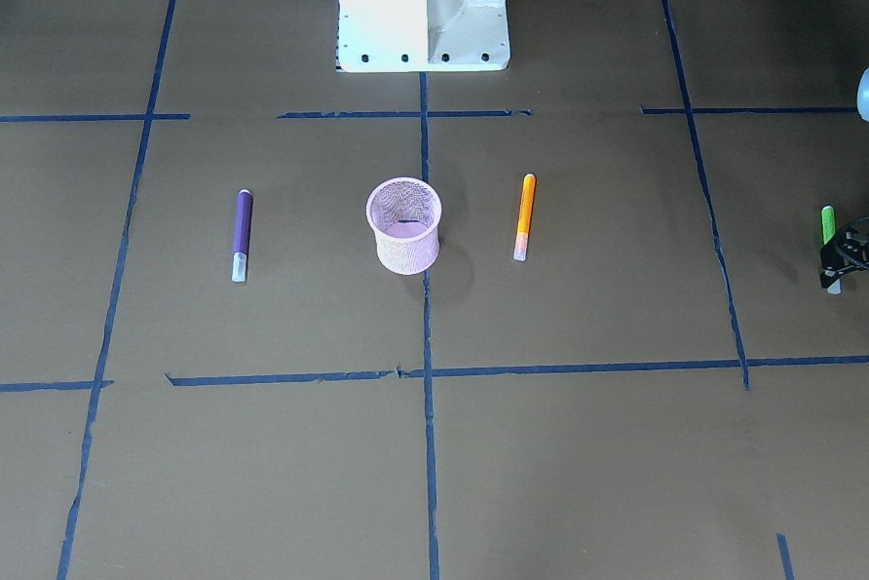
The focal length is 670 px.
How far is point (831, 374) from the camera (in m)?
0.859
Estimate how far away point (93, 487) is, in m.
0.764
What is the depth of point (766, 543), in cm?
76.7
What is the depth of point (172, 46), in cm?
102.6
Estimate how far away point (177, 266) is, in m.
0.879
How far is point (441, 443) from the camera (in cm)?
80.1
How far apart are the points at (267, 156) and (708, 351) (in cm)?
66.0
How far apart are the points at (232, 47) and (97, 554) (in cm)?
72.1
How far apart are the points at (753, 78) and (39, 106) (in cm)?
107.1
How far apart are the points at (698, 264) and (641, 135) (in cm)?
22.3
